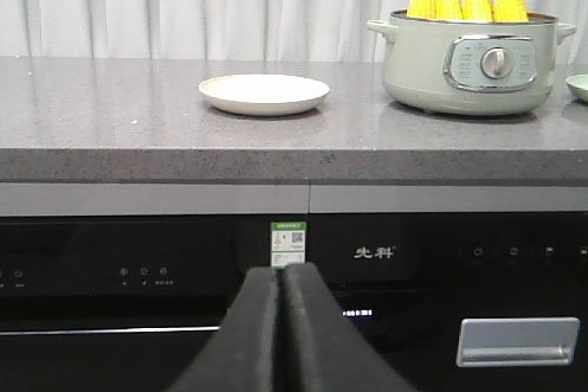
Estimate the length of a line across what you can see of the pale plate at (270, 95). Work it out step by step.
Real span ≈ 18.4 cm
Endpoints: (202, 95), (325, 95)
Span in the image = 325 − 202 = 123 px
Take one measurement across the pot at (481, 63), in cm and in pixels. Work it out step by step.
Real span ≈ 22.6 cm
Endpoints: (385, 62), (554, 65)
Span in the image = √((554 − 385)² + (65 − 62)²) = 169 px
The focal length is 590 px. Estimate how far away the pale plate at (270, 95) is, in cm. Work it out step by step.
Distance = focal length × real span / span in the image = 590 × 18.4 / 123 = 88.3 cm
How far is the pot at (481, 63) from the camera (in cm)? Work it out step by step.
Distance = focal length × real span / span in the image = 590 × 22.6 / 169 = 78.9 cm
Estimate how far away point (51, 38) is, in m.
1.239
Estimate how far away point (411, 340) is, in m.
0.782
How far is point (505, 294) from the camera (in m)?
0.769
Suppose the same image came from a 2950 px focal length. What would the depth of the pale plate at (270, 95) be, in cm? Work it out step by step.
Distance = focal length × real span / span in the image = 2950 × 18.4 / 123 = 441.3 cm
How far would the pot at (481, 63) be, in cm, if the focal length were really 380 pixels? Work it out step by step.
Distance = focal length × real span / span in the image = 380 × 22.6 / 169 = 50.8 cm
